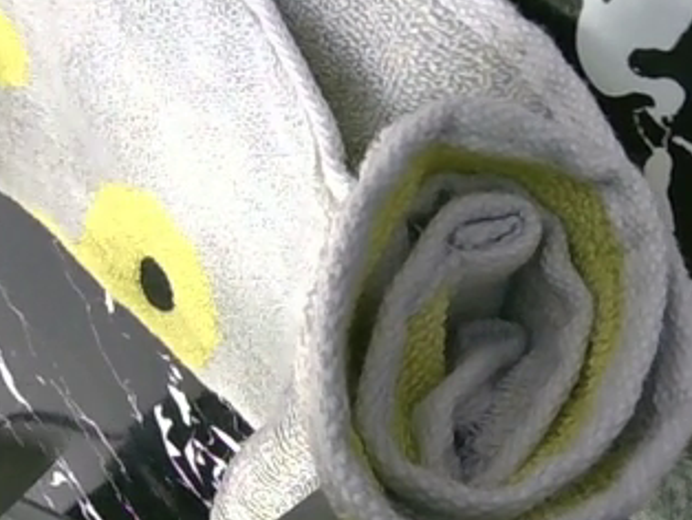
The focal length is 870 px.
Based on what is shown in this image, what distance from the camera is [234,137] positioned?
0.17m

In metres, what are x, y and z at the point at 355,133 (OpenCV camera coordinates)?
(0.002, -0.021, 0.150)

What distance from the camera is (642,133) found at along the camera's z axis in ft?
0.40

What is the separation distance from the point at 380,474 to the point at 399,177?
0.110ft

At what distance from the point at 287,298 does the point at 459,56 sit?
0.07 meters

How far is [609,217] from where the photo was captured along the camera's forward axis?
0.10m

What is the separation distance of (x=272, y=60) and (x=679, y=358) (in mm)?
90

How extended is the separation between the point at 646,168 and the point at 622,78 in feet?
0.04

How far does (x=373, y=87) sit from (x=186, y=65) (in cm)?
4.6

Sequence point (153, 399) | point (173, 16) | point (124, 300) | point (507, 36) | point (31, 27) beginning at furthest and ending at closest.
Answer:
1. point (153, 399)
2. point (124, 300)
3. point (31, 27)
4. point (173, 16)
5. point (507, 36)

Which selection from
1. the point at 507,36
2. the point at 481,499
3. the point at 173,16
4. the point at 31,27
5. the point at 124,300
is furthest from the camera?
the point at 124,300

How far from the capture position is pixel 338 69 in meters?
0.15

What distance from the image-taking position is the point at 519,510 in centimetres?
9.0

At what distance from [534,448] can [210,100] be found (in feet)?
0.34

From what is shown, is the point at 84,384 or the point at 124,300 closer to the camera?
the point at 124,300

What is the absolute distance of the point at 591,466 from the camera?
0.304 feet

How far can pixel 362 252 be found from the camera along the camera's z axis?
0.318 feet

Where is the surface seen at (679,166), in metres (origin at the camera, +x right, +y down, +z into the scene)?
(0.048, -0.013, 0.119)

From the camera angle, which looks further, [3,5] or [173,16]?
[3,5]

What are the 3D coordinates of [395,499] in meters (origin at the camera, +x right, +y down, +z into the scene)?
(0.005, 0.026, 0.092)

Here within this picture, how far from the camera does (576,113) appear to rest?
119 mm

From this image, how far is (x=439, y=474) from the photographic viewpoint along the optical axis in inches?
3.65

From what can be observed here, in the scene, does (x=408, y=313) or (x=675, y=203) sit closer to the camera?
(x=408, y=313)
